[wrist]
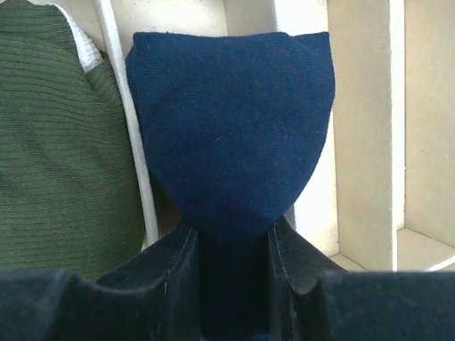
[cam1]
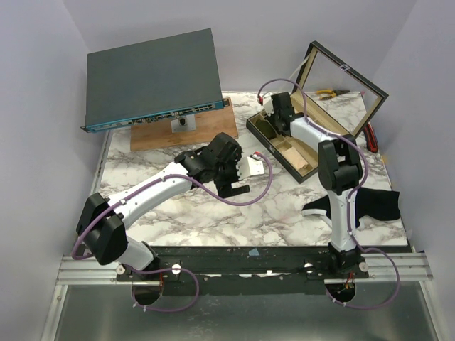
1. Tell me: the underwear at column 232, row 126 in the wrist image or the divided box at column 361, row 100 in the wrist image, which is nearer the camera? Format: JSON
{"value": "underwear"}
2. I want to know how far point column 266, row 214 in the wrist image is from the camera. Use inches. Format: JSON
{"value_in": 4.4}
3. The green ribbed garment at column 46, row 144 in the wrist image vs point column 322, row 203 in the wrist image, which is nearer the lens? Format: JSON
{"value": "green ribbed garment at column 46, row 144 in the wrist image"}
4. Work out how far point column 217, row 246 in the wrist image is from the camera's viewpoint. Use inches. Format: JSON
{"value_in": 4.4}
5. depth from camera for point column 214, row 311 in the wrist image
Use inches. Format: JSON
{"value_in": 4.6}
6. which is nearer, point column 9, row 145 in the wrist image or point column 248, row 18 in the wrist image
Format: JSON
{"value": "point column 9, row 145 in the wrist image"}
